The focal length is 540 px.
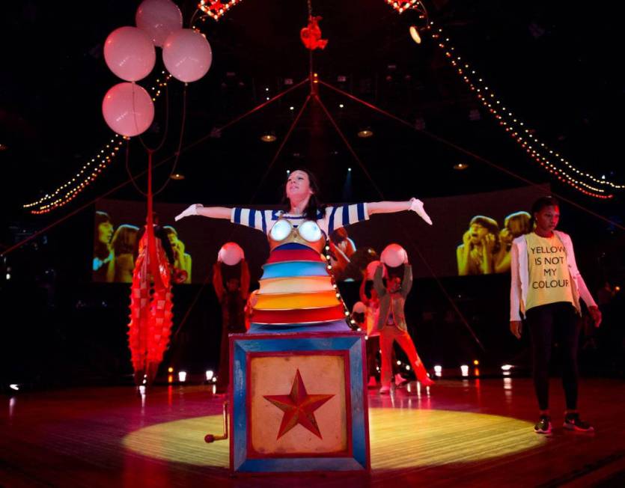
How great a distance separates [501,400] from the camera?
5.32 m

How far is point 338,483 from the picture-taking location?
220 centimetres

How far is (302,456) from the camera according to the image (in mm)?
2434

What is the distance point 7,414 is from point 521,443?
4501mm

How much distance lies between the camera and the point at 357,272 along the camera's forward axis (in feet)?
40.8

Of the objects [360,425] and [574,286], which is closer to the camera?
[360,425]

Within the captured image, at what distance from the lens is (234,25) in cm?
886

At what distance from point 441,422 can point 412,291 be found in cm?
947

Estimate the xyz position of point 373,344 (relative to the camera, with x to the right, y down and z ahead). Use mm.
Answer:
(923, 1513, 8094)

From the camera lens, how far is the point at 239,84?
1010 centimetres

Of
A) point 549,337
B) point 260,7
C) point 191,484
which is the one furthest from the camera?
point 260,7

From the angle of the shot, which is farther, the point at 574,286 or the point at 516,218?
the point at 516,218

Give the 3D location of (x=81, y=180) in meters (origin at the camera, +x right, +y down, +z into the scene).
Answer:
(-4.63, -1.27, 10.80)

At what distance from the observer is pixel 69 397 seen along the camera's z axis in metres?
6.86

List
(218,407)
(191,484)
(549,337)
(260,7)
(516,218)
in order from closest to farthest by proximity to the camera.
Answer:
(191,484) < (549,337) < (218,407) < (260,7) < (516,218)

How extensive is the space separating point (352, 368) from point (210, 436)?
100cm

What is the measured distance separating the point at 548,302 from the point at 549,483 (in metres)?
1.59

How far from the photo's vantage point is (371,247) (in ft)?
39.2

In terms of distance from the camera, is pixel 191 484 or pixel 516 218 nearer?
pixel 191 484

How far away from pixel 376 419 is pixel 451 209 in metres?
8.39

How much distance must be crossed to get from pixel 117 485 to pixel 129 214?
32.3ft

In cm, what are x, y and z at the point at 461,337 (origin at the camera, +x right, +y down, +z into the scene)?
(346, 218, 1250)

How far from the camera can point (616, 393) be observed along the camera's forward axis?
19.1ft
